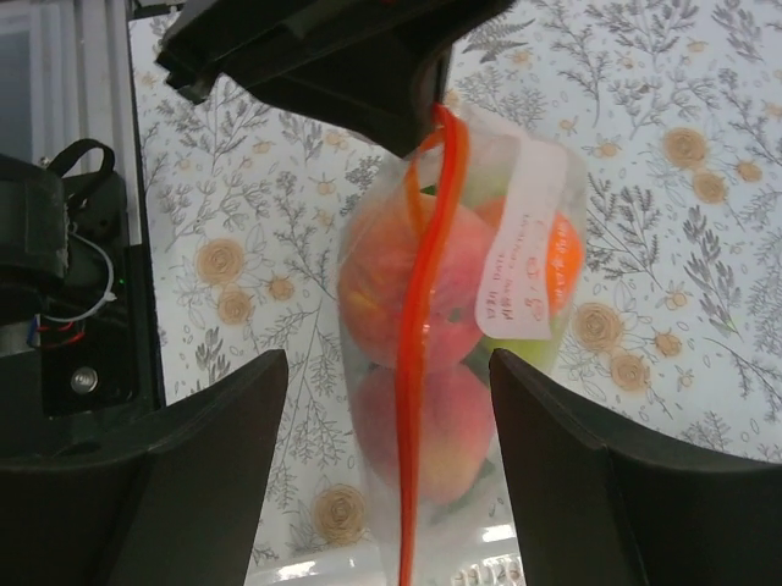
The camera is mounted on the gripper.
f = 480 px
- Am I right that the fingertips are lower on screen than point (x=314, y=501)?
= no
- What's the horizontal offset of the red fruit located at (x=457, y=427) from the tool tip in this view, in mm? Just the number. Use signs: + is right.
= 31
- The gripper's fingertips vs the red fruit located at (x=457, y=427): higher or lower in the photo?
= higher
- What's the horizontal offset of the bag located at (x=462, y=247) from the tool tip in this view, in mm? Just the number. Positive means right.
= 29
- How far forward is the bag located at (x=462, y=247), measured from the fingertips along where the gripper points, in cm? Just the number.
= 5.6
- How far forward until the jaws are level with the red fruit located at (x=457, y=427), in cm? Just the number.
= 1.3
